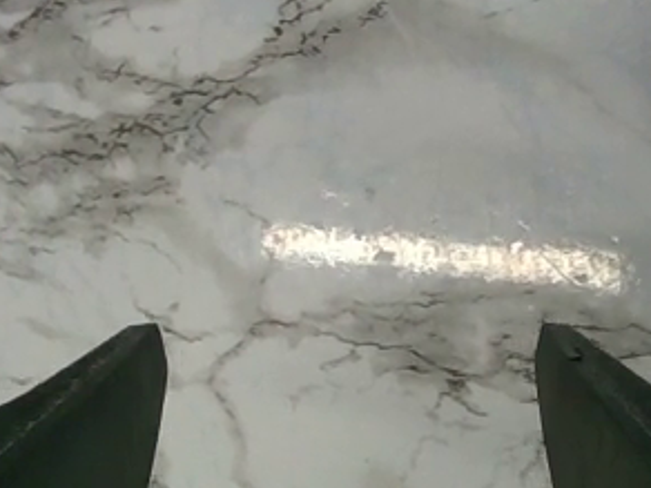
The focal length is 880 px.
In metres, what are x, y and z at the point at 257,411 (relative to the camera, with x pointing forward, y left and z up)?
(0.298, 0.023, -0.056)

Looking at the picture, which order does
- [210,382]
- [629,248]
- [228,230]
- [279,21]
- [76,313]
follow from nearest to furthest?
[629,248], [279,21], [228,230], [210,382], [76,313]

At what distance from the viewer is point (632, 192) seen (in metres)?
0.214

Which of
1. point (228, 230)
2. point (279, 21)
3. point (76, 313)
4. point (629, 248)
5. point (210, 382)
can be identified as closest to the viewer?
point (629, 248)

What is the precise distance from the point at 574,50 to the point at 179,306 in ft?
0.524

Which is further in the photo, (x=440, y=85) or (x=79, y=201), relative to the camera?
(x=79, y=201)

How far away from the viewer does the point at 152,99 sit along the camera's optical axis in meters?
0.285

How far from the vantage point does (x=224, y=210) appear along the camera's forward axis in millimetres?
282

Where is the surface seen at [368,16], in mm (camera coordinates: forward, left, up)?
(238, -12, 62)

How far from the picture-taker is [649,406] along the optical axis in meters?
0.102

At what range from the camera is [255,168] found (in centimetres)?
27.2

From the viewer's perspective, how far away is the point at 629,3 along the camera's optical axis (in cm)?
20.2

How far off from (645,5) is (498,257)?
7.6 centimetres

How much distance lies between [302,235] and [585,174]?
0.295 ft

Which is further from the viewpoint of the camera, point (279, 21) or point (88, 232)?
point (88, 232)

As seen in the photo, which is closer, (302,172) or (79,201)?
(302,172)

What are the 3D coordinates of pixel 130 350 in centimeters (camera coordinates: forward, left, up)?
(13.4, 2.9, -1.6)

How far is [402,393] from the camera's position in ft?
0.873

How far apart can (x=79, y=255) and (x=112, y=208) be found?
2.7 cm

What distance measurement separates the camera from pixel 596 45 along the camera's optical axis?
209 mm

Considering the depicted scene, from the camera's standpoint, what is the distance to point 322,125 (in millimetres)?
255

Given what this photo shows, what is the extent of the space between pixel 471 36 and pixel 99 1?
12.8 centimetres

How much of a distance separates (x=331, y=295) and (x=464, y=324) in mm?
44
